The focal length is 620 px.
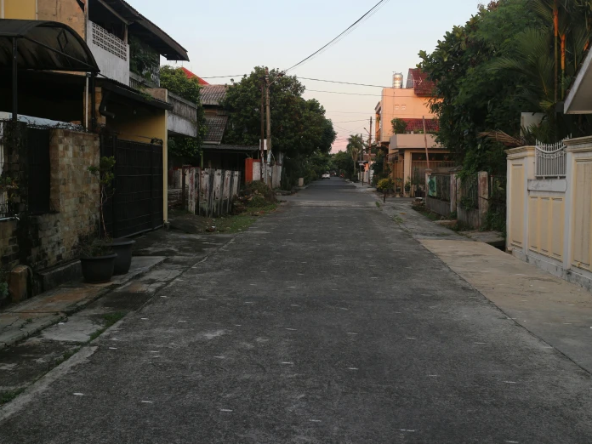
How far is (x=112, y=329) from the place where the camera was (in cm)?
696

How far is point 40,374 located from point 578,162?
8.58m

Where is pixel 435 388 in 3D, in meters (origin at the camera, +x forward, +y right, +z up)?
(5.11, 1.14, -1.37)

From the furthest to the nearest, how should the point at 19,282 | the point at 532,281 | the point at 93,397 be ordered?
the point at 532,281
the point at 19,282
the point at 93,397

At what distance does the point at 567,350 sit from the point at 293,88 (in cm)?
4234

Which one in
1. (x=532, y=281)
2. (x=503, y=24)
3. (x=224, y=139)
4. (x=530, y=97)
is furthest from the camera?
(x=224, y=139)

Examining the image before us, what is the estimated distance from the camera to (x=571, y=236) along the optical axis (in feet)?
33.5

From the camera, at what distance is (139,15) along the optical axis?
22606 mm

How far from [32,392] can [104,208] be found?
27.0 feet

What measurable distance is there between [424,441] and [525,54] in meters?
12.3

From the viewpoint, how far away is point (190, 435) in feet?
13.5

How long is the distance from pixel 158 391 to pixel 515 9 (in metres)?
18.1

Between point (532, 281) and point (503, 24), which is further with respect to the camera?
point (503, 24)

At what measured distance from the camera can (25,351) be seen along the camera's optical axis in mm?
6125

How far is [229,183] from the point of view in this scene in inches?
959

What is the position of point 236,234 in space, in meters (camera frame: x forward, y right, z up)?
(17.38, -1.67, -0.34)

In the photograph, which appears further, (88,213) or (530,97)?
(530,97)

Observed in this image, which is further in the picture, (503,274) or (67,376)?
(503,274)

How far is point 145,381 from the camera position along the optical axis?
205 inches

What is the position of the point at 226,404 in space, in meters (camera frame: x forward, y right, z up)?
(4.68, -0.52, -1.37)

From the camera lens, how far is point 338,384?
517 centimetres

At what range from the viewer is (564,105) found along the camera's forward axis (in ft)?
42.6

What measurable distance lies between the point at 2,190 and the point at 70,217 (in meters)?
2.31
